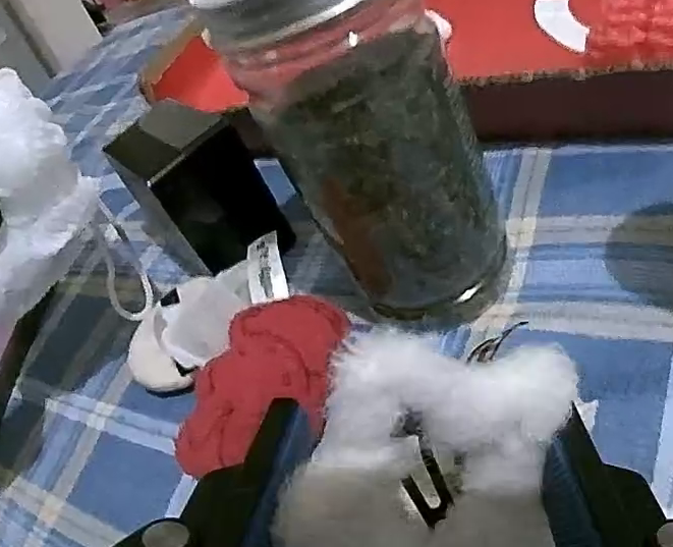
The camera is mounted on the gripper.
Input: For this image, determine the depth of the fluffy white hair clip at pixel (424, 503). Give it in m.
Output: 0.111 metres
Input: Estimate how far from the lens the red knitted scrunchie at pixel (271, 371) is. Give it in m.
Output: 0.189 metres
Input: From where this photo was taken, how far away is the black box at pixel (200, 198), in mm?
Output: 240 millimetres
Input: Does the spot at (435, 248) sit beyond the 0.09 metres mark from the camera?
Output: yep
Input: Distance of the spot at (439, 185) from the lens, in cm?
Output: 17.4 centimetres
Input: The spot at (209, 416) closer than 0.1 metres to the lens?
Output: nope
